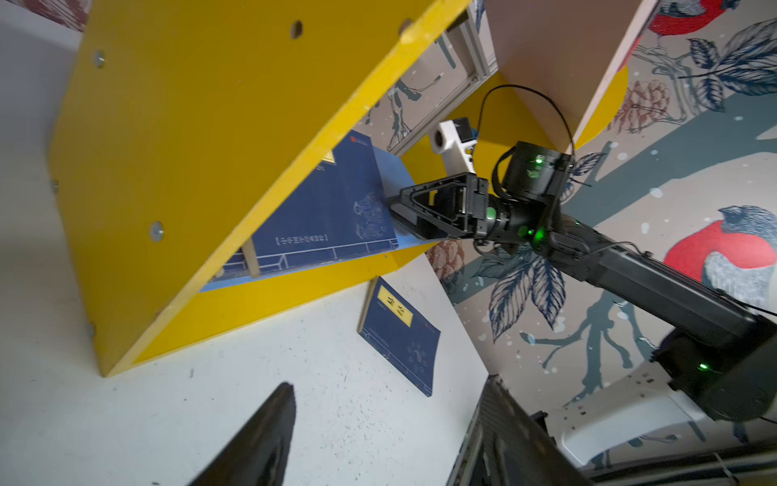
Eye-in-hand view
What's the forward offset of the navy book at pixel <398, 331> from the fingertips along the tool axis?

32.3 cm

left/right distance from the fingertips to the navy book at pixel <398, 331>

2.5 cm to the right

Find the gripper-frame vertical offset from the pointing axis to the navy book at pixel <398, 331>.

29.0 cm down

